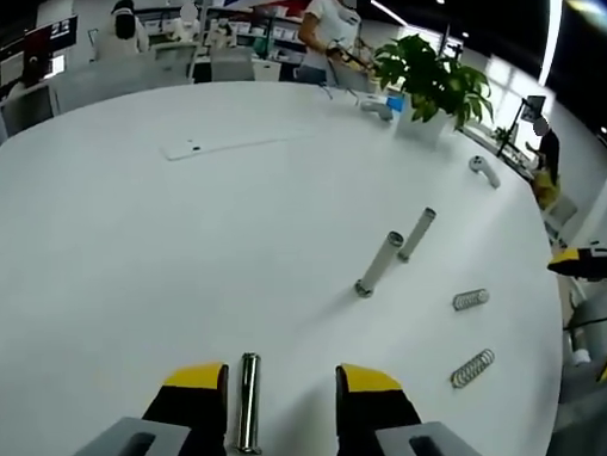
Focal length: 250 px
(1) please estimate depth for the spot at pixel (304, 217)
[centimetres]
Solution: About 25.5 centimetres from the camera.
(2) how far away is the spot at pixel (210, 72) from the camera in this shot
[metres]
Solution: 1.854 metres from the camera.
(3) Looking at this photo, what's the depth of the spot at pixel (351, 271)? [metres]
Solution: It's roughly 0.211 metres from the lens.
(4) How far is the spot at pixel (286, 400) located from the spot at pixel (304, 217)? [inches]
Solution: The distance is about 6.8 inches.
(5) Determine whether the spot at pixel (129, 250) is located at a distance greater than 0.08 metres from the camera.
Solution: Yes
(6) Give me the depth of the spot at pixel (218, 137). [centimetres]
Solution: It's about 37.4 centimetres away.
